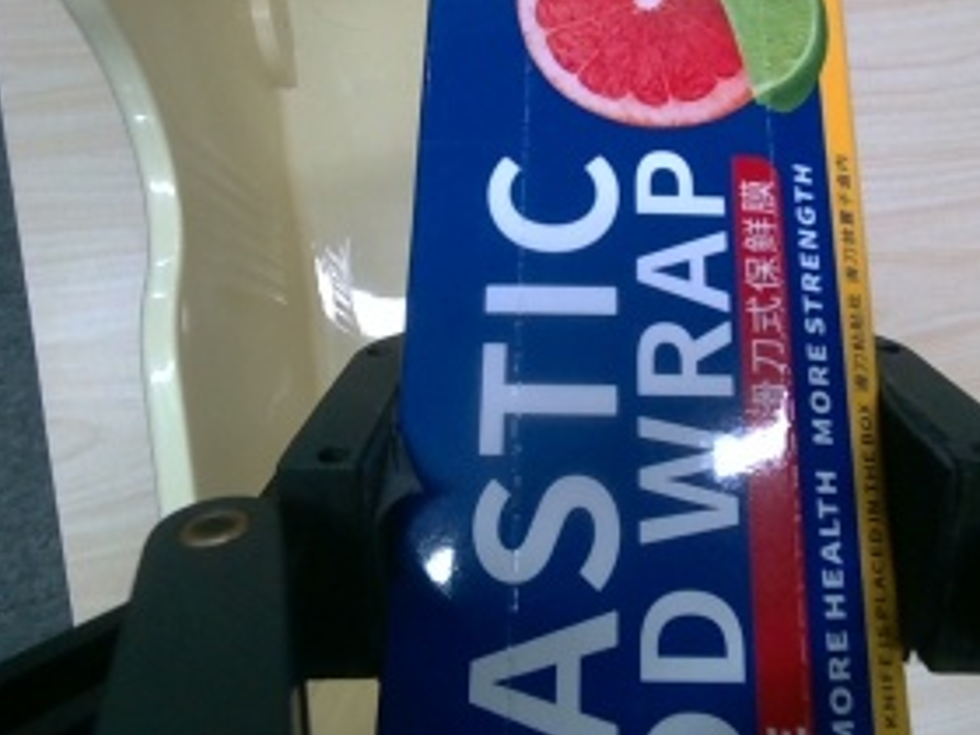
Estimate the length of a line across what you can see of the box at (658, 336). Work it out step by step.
Real size ≈ 5.4 cm
Edge pixels: (404, 336), (873, 336)
Size in pixels = 873 − 404 = 469 px
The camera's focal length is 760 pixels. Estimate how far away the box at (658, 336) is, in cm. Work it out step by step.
Depth = focal length × real size ÷ size in pixels = 760 × 5.4 ÷ 469 = 8.8 cm
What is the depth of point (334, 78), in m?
0.372
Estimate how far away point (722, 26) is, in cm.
9.9
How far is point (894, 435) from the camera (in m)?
0.083
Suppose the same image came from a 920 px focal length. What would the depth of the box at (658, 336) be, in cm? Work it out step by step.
Depth = focal length × real size ÷ size in pixels = 920 × 5.4 ÷ 469 = 10.6 cm
